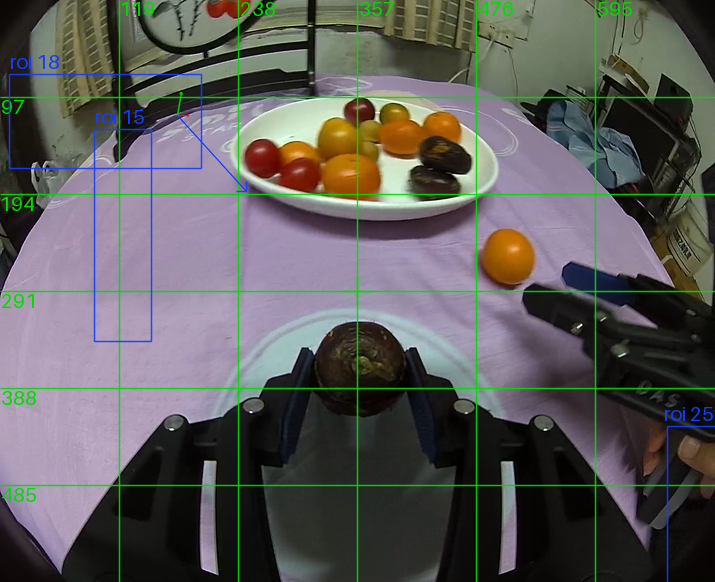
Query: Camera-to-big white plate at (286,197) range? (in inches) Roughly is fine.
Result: Looks like 7 in.
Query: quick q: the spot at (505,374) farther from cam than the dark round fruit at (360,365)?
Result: Yes.
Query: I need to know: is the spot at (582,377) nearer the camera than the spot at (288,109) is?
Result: Yes.
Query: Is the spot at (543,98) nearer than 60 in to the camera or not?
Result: Yes.
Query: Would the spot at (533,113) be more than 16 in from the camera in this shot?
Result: Yes.
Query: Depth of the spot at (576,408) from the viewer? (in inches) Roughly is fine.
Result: Somewhere near 5 in.
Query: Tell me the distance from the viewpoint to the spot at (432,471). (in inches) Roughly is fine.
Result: 4 in or so.
